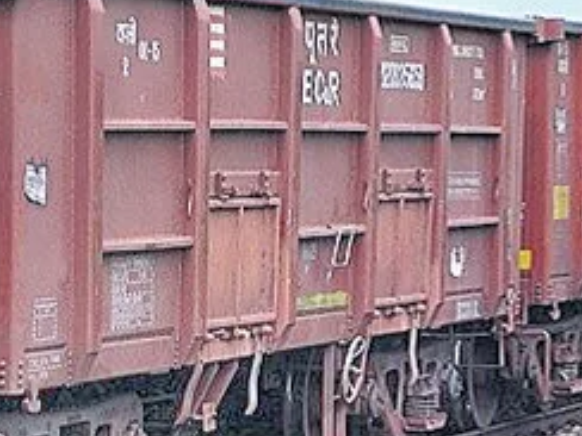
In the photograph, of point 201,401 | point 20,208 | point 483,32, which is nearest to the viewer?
point 20,208

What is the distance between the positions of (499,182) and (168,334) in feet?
16.8

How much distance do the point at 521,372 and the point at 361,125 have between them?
400 cm

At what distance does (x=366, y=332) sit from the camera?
1568cm

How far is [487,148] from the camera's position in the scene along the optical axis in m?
17.8

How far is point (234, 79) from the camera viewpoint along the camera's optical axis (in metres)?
14.0

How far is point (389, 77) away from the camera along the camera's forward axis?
16.1 metres

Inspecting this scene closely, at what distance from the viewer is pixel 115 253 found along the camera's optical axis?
42.0 ft

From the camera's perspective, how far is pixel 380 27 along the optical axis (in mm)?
15910

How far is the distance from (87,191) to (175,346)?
1350 millimetres

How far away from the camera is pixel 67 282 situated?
12.4 m

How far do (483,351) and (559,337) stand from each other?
4.11 ft

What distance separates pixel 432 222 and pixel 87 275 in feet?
15.5

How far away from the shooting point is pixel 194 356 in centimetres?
1360

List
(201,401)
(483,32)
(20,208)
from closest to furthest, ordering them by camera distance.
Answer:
(20,208) → (201,401) → (483,32)

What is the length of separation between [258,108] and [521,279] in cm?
482

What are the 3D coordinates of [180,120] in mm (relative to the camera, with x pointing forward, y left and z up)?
(13372, 574, 506)

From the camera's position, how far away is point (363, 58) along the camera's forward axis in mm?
15675

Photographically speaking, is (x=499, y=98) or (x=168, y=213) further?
(x=499, y=98)

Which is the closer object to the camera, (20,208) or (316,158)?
(20,208)

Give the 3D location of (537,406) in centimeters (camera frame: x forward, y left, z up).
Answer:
(2002, -190, -145)

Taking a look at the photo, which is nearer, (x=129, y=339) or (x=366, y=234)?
(x=129, y=339)

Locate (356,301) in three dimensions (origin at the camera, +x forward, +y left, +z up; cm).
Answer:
(1554, -39, -50)
